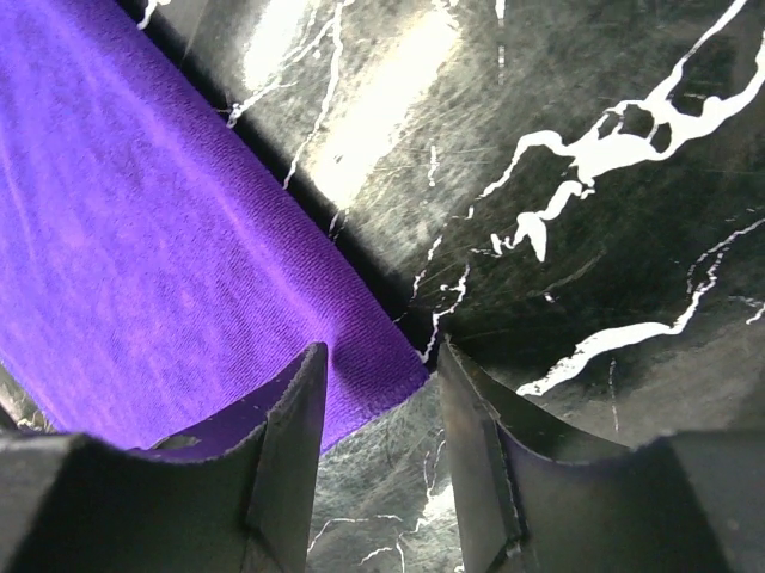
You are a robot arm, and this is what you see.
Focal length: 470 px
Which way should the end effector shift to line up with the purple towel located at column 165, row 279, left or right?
Left
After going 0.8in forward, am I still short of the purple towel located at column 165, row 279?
Yep
